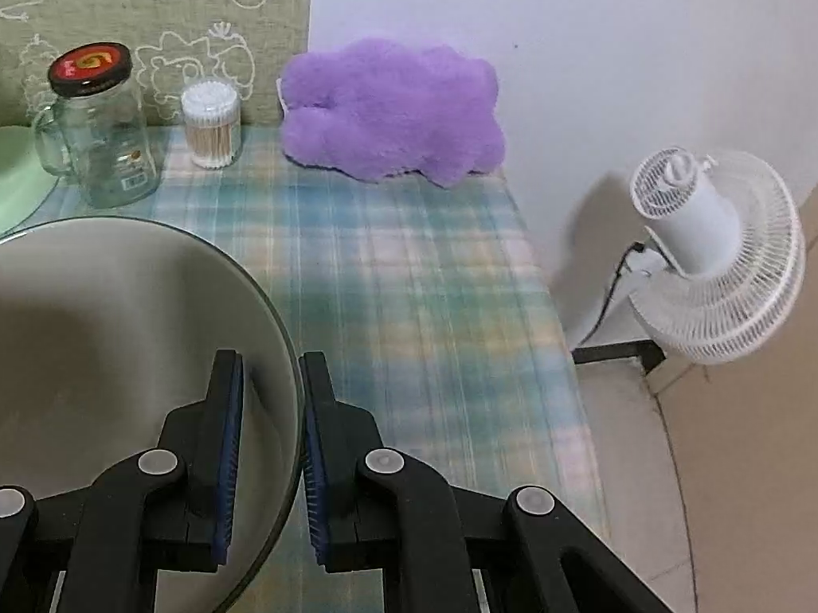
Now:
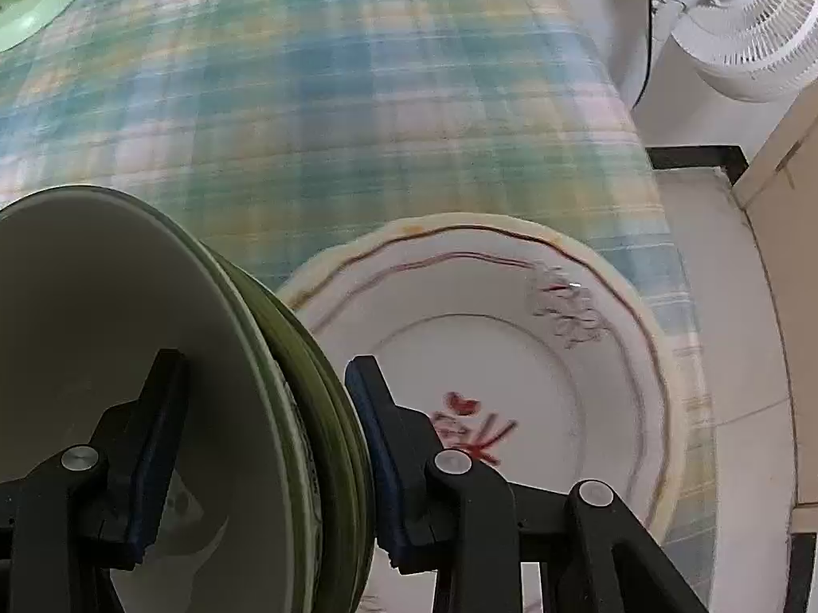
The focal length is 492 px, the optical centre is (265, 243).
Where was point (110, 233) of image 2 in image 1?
moved
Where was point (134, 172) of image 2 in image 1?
hidden
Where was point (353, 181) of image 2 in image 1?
hidden
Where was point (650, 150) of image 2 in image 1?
[572, 350]
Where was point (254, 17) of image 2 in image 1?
hidden
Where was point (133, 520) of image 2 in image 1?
on the gripper
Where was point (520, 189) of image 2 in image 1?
hidden
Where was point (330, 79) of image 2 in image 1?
hidden
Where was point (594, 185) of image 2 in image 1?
hidden
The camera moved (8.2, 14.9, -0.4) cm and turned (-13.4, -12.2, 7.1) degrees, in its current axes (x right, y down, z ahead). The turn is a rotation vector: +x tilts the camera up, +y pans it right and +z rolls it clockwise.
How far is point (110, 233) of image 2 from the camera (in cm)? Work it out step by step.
Match in image 1: it moved, so can't triangulate
Depth ≈ 9.5 cm
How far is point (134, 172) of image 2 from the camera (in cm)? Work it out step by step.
Match in image 1: hidden, so can't triangulate
Depth ≈ 32.6 cm
